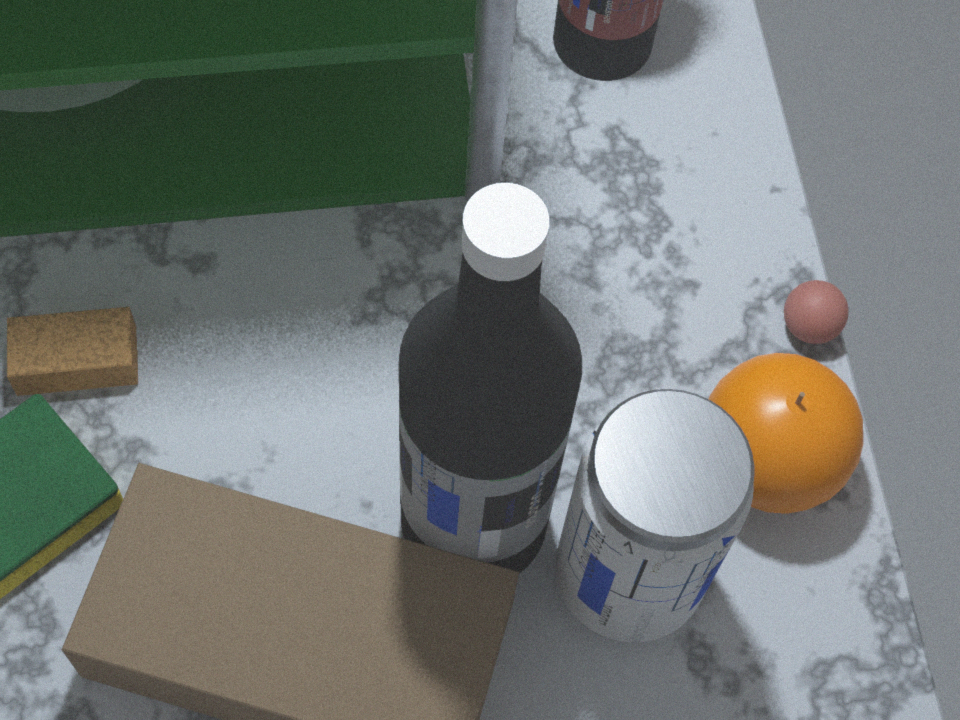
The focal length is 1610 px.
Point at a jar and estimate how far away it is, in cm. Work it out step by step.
Position in the image: (653, 513)
Edges: (571, 494), (735, 537)
Apparent span = √((735 - 571)² + (537 - 494)²) = 170 px
Real span ≈ 7.4 cm
Distance from the camera = focal length · real span / apparent span = 1610 · 7.4 / 170 = 70.1 cm
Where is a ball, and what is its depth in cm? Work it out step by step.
Position in the image: (816, 311)
Edges: (784, 312), (848, 312)
Apparent span = 848 - 784 = 64 px
Real span ≈ 3.4 cm
Distance from the camera = focal length · real span / apparent span = 1610 · 3.4 / 64 = 85.5 cm
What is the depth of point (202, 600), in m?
0.752
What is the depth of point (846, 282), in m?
1.796
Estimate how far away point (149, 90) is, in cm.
92.0
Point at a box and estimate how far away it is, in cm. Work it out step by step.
Position in the image: (283, 611)
Edges: (96, 566), (490, 680)
Apparent span = √((490 - 96)² + (680 - 566)²) = 410 px
Real span ≈ 19.3 cm
Distance from the camera = focal length · real span / apparent span = 1610 · 19.3 / 410 = 75.8 cm
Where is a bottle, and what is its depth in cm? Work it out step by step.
Position in the image: (488, 392)
Edges: (399, 351), (578, 392)
Apparent span = √((578 - 399)² + (392 - 351)²) = 184 px
Real span ≈ 7.5 cm
Distance from the camera = focal length · real span / apparent span = 1610 · 7.5 / 184 = 65.6 cm
